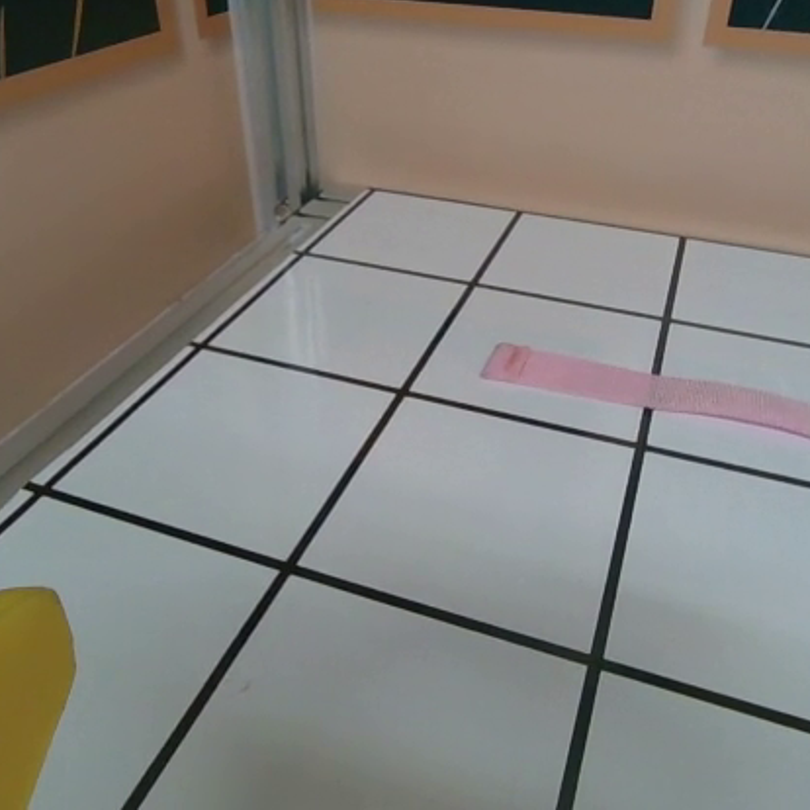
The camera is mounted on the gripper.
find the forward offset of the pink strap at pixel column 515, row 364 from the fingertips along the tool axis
23.7 cm.
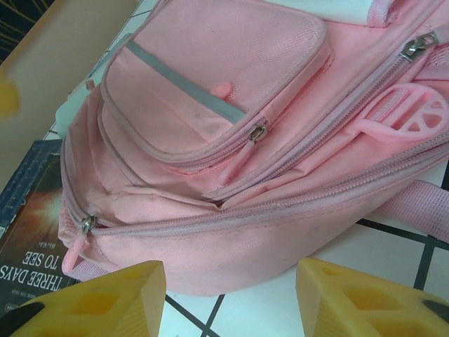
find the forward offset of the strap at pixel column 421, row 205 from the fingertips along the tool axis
5.4 cm.
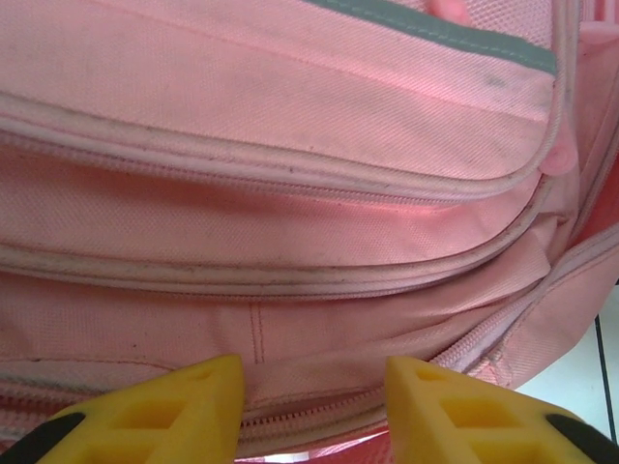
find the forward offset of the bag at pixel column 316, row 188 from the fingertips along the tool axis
3.1 cm.
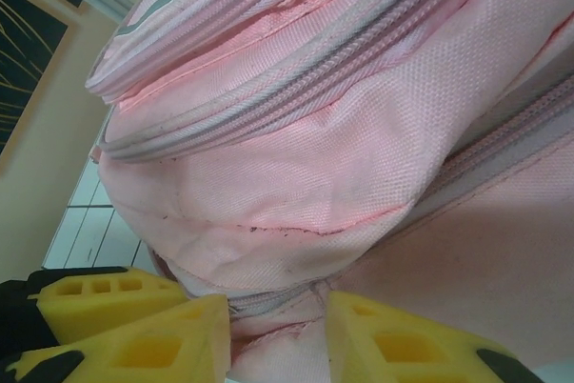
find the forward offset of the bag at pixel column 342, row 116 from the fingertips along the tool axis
2.0 cm.
